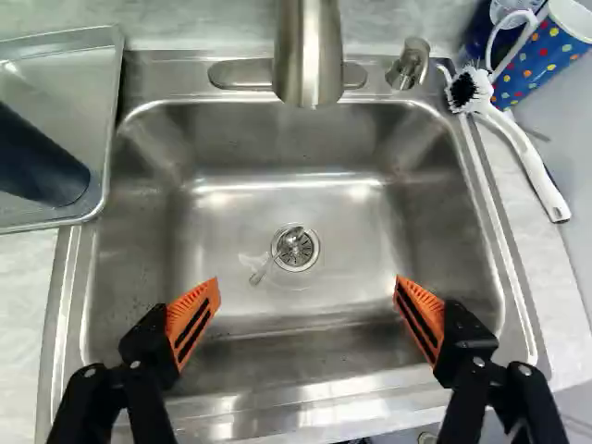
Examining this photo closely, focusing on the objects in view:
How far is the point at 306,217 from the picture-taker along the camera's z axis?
0.542 metres

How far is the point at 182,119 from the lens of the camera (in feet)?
1.205

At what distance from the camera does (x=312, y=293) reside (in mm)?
500

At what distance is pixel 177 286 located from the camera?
0.444 m

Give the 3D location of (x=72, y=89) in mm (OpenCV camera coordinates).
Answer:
(-359, -220, 324)

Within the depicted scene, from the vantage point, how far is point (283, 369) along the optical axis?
1.011ft

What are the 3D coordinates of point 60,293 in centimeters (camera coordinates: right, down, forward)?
(-29.7, 7.5, 25.9)

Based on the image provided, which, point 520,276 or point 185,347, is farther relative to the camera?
point 520,276

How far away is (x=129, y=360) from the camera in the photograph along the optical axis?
10.0 cm

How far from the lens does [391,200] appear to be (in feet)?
1.792

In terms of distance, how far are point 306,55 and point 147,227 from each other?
38.2 centimetres

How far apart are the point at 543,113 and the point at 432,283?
34.0 centimetres

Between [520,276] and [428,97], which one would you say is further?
[428,97]

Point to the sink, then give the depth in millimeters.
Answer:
(231,222), 512 millimeters

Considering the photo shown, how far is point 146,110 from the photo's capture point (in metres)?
0.336

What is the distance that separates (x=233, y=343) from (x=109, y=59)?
20.74 inches

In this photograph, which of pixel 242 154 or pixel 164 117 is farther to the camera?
pixel 242 154

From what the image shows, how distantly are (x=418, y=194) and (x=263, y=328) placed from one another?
1.420 feet
